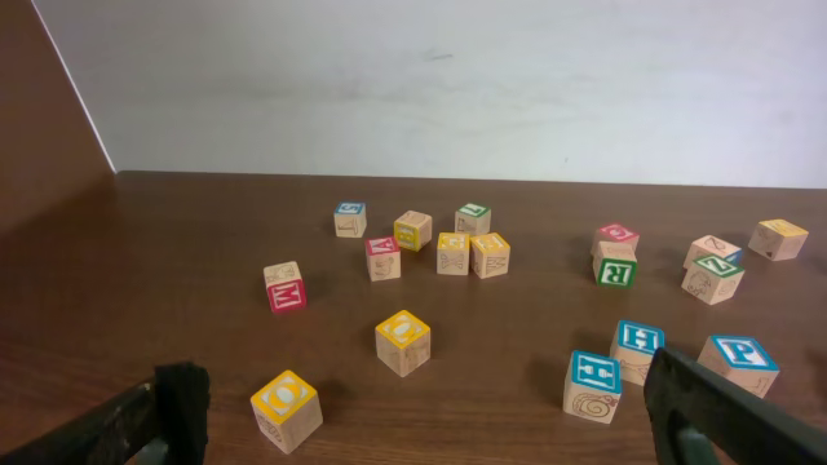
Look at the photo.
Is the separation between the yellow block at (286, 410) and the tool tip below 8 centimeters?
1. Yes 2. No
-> 2
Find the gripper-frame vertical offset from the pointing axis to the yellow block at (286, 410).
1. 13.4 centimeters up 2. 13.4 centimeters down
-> 2
